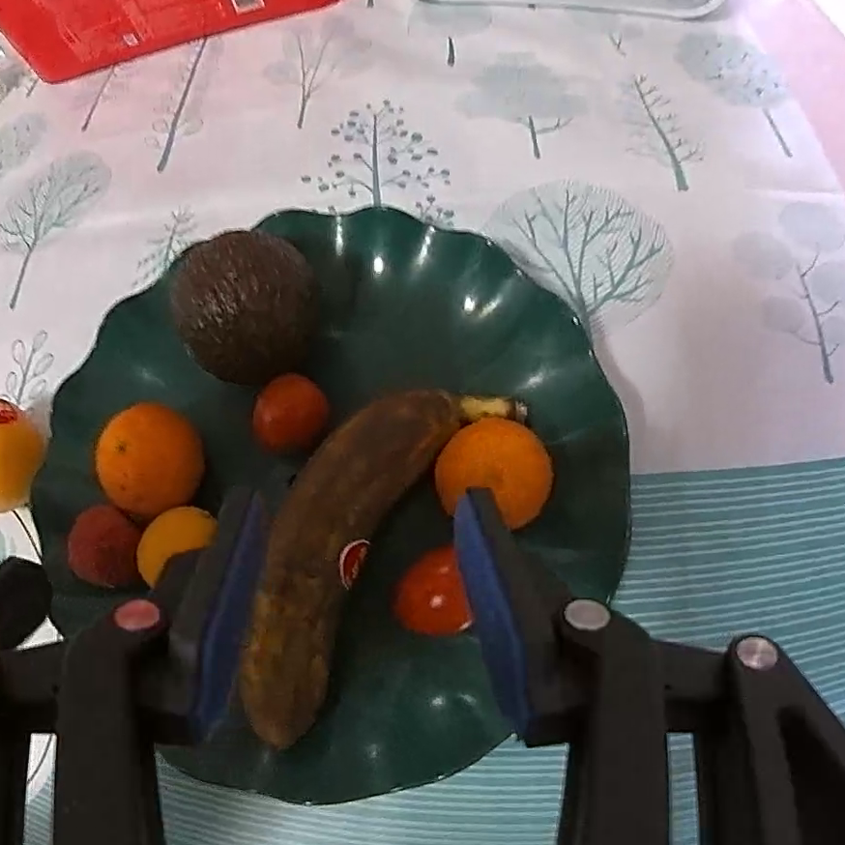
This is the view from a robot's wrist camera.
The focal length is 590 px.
[INFO] range to the dark green scalloped plate: 9.8 inches.
[INFO] the avocado_width: 2.3 inches.
